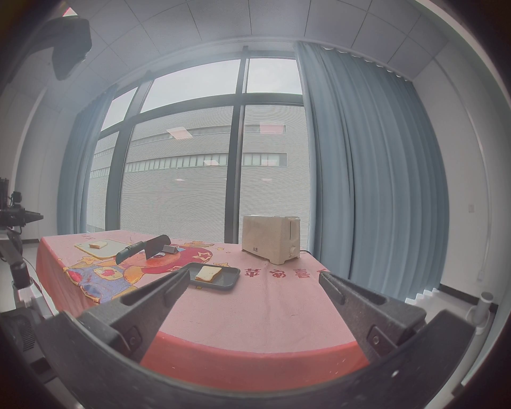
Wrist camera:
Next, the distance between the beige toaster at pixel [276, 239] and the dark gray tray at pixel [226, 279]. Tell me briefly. Close to 21 cm.
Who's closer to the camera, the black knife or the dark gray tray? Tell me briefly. The closer one is the dark gray tray.
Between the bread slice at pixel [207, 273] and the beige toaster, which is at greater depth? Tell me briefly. I think the beige toaster.
